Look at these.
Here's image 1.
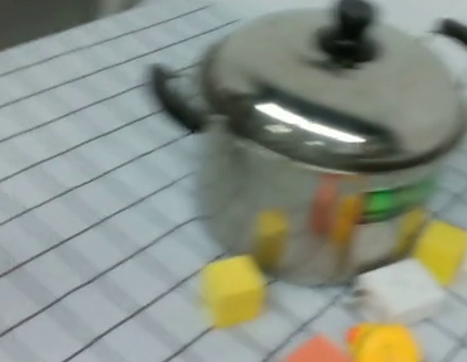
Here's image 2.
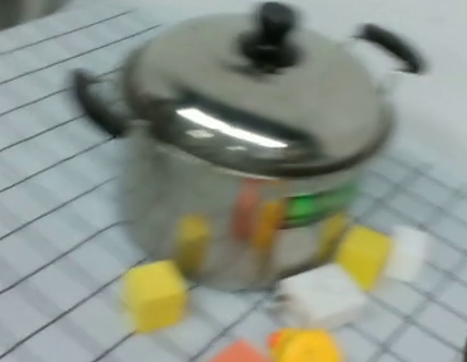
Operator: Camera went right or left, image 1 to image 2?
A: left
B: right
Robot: B
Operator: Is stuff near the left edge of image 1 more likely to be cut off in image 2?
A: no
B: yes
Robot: B
